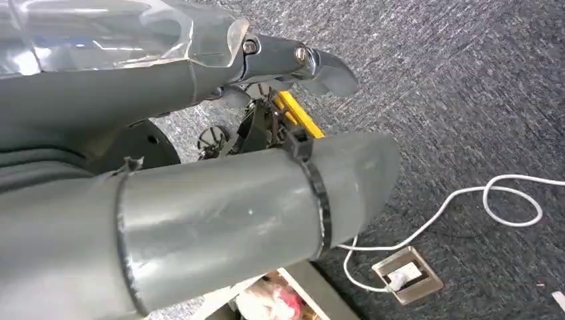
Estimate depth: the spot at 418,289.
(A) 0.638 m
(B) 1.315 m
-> A
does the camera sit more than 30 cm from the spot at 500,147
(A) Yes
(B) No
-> A
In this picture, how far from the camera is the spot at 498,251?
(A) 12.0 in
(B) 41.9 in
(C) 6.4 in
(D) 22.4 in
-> D
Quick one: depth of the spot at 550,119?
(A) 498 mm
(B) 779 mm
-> A
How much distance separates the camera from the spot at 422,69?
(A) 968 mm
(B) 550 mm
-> B
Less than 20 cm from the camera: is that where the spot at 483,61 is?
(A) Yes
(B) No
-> B
